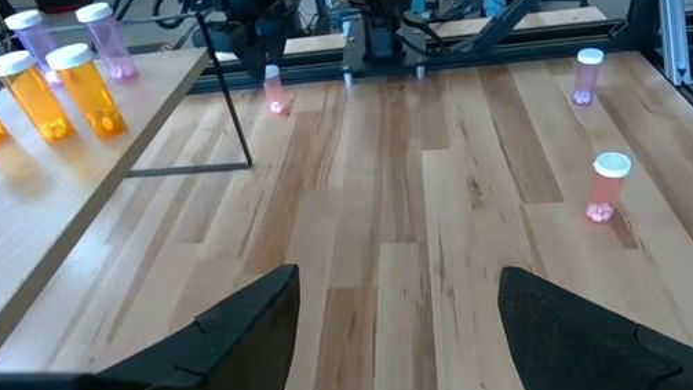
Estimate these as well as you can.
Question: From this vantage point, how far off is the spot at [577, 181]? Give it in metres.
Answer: ~0.436 m

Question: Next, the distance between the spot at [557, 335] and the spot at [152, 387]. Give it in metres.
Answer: ~0.068 m

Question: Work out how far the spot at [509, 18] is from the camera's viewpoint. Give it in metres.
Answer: ~0.610 m

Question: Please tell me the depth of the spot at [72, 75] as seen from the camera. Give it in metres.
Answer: ~0.311 m

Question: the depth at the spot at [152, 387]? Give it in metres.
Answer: ~0.044 m

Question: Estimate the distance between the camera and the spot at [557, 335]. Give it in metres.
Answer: ~0.079 m

